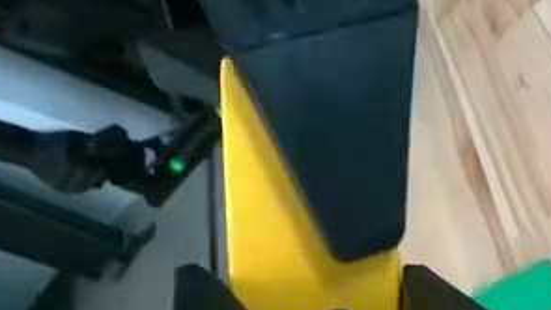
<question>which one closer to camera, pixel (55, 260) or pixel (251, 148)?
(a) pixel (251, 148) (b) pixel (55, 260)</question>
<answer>a</answer>
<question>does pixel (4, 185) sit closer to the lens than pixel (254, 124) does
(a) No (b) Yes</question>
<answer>a</answer>
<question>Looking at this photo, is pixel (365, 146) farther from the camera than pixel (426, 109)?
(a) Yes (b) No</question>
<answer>b</answer>
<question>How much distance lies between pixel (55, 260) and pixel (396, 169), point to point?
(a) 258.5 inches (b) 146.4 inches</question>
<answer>b</answer>
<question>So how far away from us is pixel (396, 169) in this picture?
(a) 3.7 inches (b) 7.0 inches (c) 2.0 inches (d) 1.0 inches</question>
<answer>a</answer>
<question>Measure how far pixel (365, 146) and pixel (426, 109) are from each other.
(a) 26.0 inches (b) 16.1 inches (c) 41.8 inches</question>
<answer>b</answer>
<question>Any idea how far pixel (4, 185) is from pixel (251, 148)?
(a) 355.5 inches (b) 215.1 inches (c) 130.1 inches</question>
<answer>c</answer>
